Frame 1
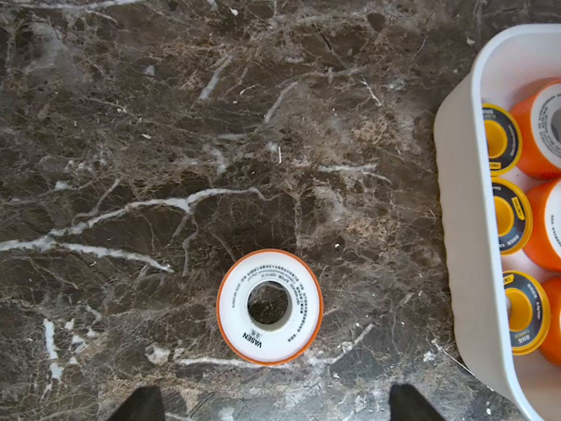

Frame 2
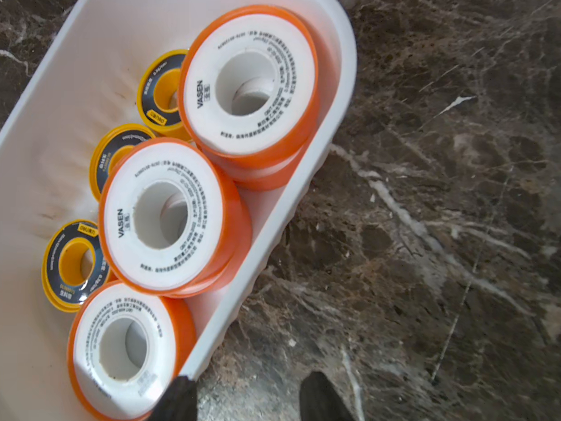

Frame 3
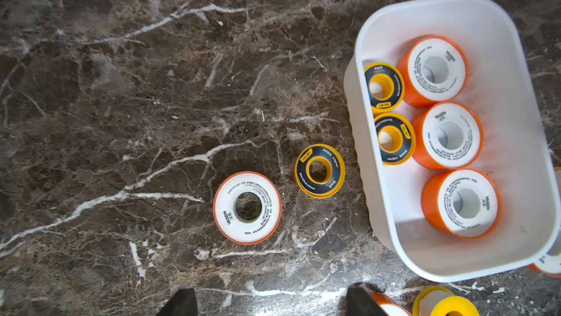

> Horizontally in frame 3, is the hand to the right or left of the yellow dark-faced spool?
Left.
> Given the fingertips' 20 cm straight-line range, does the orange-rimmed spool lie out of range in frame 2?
No.
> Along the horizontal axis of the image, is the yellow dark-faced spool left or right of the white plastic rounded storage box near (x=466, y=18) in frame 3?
Left.
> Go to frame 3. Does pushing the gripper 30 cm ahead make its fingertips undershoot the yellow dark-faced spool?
No.
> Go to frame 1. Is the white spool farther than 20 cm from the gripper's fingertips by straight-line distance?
No.
